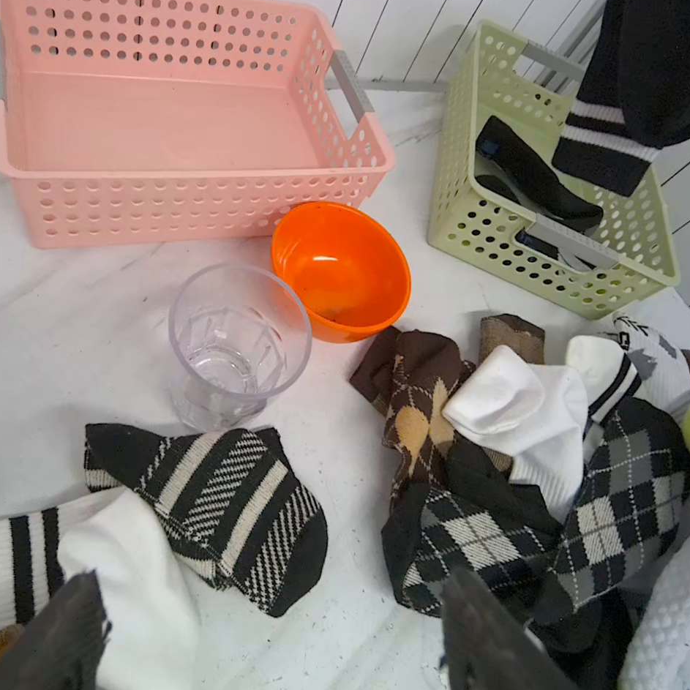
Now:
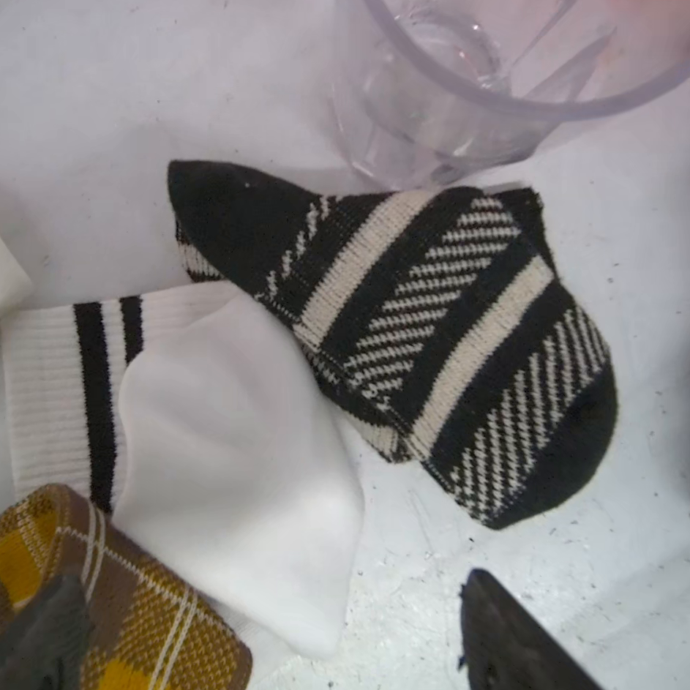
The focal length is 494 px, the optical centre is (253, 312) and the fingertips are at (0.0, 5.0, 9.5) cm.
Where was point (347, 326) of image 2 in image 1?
[183, 503]
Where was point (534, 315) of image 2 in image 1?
[280, 490]
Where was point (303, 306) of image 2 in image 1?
[159, 493]
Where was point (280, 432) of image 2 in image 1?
[148, 576]
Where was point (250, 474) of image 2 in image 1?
[130, 607]
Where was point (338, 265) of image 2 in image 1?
[177, 472]
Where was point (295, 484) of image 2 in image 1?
[158, 606]
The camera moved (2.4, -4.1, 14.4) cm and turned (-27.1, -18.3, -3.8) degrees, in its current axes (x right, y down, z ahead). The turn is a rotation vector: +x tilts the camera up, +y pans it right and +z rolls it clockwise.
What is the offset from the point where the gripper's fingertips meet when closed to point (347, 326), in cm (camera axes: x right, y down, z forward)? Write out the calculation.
Same point in image 1: (183, 503)
Lens distortion: small, but non-square pixels can throw off triangulation
Depth by eye: about 14.4 cm
Right of the camera = (x - centre x) * depth / focal length = (347 - 253) * 14.4 / 494 = 2.7 cm
Down from the camera = (y - centre y) * depth / focal length = (326 - 312) * 14.4 / 494 = 0.4 cm
From the fingertips = (right, down, depth) - fingertips = (2.7, 0.4, 14.4) - (0.0, 5.0, 9.5) = (2.7, -4.6, 4.9) cm
Between the fingers? no
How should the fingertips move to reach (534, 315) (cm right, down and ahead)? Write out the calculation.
Same point in image 1: (280, 490)
Lens distortion: small
With the camera's turn undone = (280, 490) rotated by (27.1, 18.3, 3.8) degrees = (439, 258)
Parallax in x = 439 - 534 = -95 px
Pixels from centre = 439 - 253 = 186 px
Depth = (focal length * move right - pixels from centre * move ahead) / parallax = (494 * 2.4 - 186 * 14.4) / (-95) = (1185.6 - 2678.4) / (-95) = -1492.8 / (-95) = 15.7 cm
Right of the camera = (x - centre x) * depth / focal length = (534 - 253) * 15.7 / 494 = 8.9 cm
Down from the camera = (y - centre y) * depth / focal length = (315 - 312) * 15.7 / 494 = 0.1 cm
From the fingertips = (right, down, depth) - fingertips = (8.9, 0.1, 15.7) - (0.0, 5.0, 9.5) = (8.9, -4.9, 6.2) cm
Between the fingers? no
